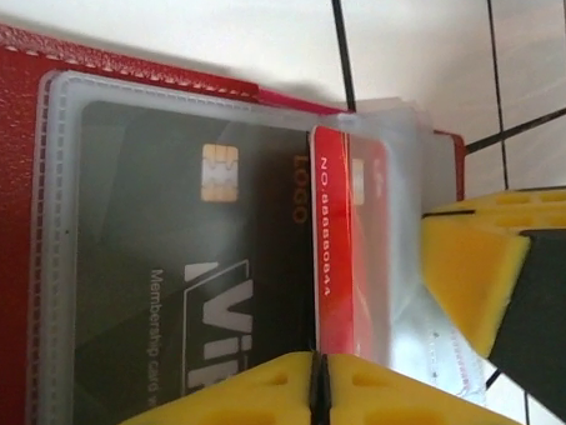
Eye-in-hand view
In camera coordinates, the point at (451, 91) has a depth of 17.8 centimetres.
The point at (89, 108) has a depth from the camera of 8.1 centimetres.
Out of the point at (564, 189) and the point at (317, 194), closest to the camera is the point at (317, 194).
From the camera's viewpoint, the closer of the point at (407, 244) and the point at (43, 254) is the point at (43, 254).
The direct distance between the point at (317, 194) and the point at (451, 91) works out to 10.4 centimetres.
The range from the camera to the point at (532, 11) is 22.9 centimetres.
